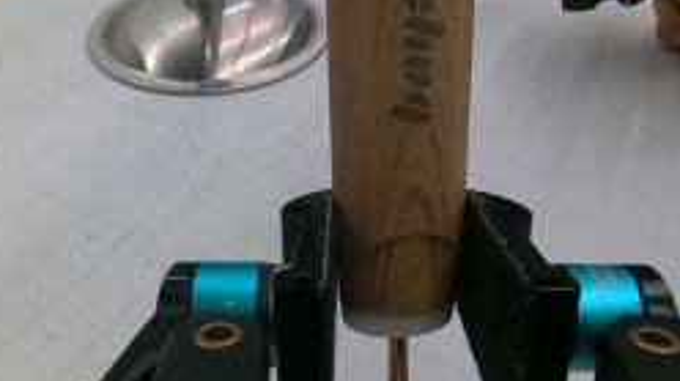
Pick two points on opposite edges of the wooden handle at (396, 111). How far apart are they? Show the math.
Actual size ≈ 1.9 cm
Edge pixels: (333, 111), (467, 111)
Size in the image = 467 - 333 = 134 px
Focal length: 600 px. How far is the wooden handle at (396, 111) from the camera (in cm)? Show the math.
Depth = focal length * actual size / size in the image = 600 * 1.9 / 134 = 8.5 cm
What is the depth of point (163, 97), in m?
0.323
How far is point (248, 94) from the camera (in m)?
0.326
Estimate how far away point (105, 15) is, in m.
0.374
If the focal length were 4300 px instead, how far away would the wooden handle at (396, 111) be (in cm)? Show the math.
Depth = focal length * actual size / size in the image = 4300 * 1.9 / 134 = 61.0 cm
